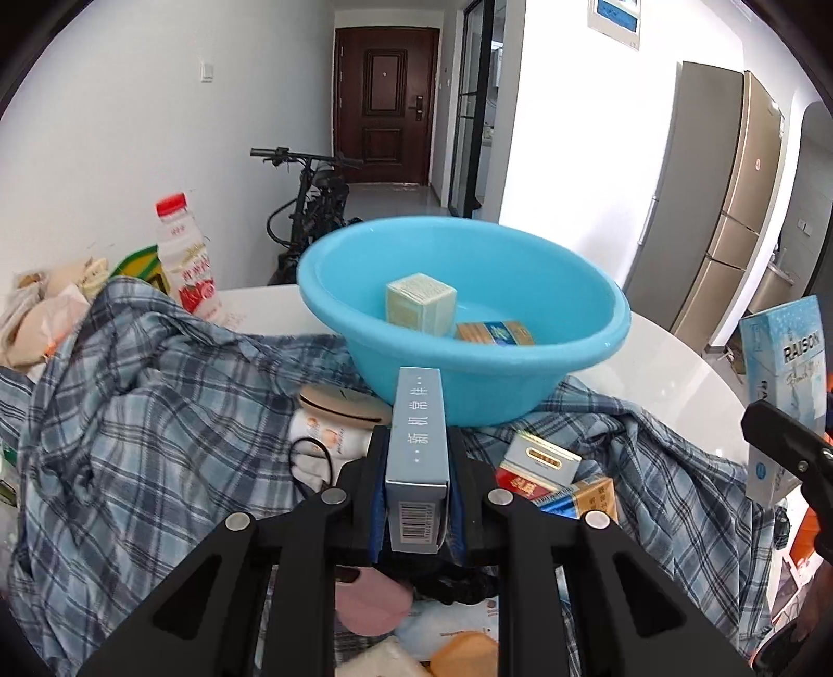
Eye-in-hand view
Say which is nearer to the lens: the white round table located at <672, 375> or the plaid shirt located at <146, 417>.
The plaid shirt.
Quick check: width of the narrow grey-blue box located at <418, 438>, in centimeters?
1.8 centimetres.
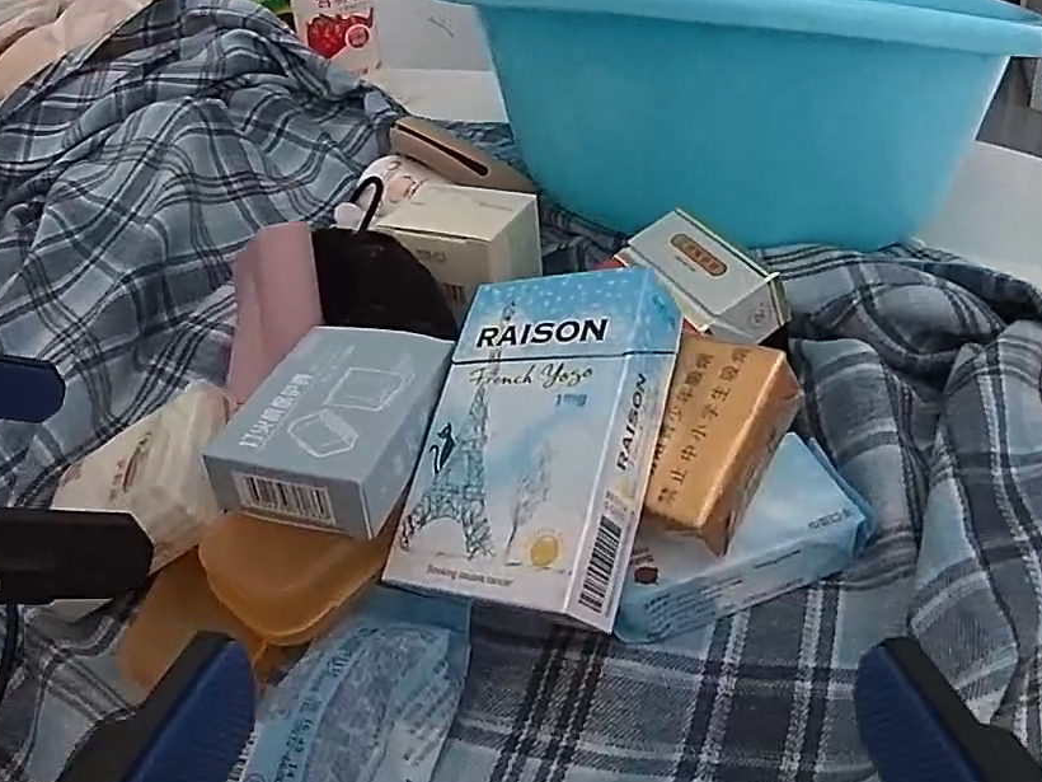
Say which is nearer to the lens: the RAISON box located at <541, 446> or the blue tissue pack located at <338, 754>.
The blue tissue pack.
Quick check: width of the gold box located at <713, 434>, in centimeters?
2.9 centimetres.
